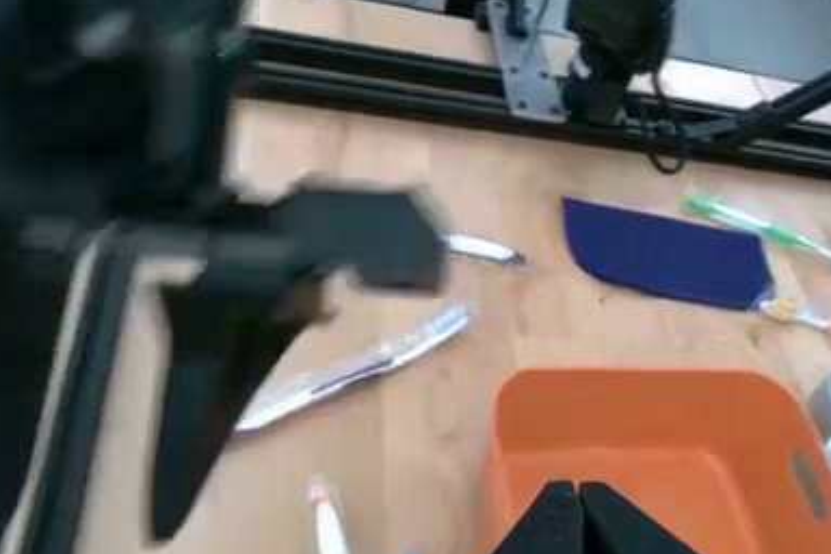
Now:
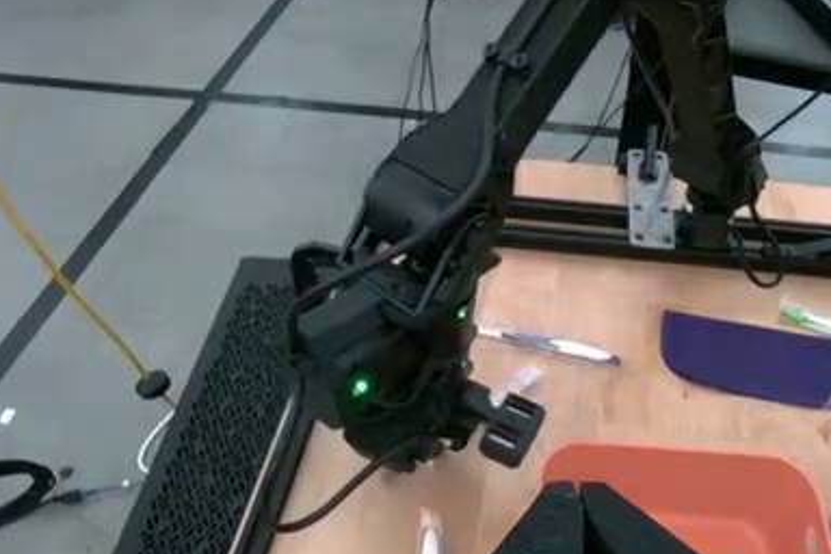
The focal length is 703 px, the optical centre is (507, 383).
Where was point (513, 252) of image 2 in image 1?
[364, 118]
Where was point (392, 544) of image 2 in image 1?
[269, 530]
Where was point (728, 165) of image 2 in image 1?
[638, 21]
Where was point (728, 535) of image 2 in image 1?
[686, 465]
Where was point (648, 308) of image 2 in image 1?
[541, 194]
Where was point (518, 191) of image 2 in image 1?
[357, 39]
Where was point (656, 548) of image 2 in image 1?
on the gripper
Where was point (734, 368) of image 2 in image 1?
[652, 266]
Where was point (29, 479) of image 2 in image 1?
out of view
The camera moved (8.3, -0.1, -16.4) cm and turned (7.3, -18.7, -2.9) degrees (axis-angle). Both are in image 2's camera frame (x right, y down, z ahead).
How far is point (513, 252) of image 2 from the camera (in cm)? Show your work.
Match in image 1: (364, 118)
Lens distortion: small
Without the rotation = (364, 118) rotated by (-7.3, 18.7, 2.9) degrees = (608, 218)
Shift in x = 608 - 513 = 95 px
Pixels from centre = 608 - 507 = 101 px
Depth = (focal length · move right - pixels from centre · move ahead) / shift = (703 · 8.3 - 101 · (-16.4)) / 95 = (5834.9 - (-1656.4)) / 95 = 7491.3 / 95 = 78.9 cm
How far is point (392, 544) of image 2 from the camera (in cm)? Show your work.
Match in image 1: (269, 530)
Lens distortion: small
Without the rotation = (269, 530) rotated by (-7.3, 18.7, 2.9) degrees = (494, 610)
Shift in x = 494 - 392 = 102 px
Pixels from centre = 494 - 507 = -13 px
Depth = (focal length · move right - pixels from centre · move ahead) / shift = (703 · 8.3 - (-13) · (-16.4)) / 102 = (5834.9 - 213.2) / 102 = 5621.7 / 102 = 55.1 cm
